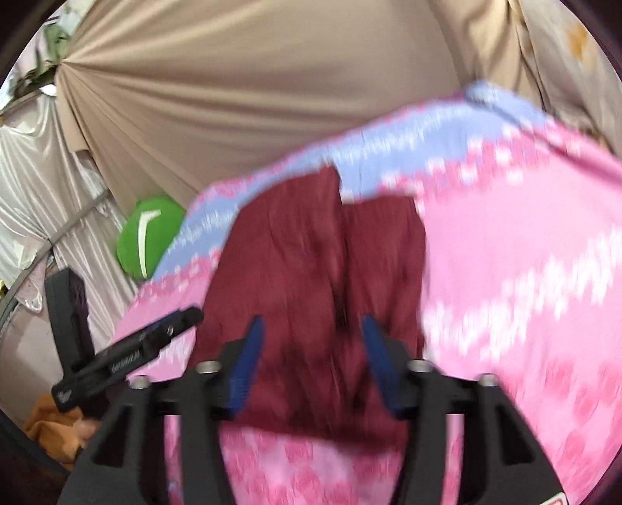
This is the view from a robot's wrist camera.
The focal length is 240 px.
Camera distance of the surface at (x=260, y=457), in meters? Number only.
0.191
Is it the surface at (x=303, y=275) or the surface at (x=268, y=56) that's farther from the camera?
surface at (x=268, y=56)
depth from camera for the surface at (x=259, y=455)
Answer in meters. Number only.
0.193
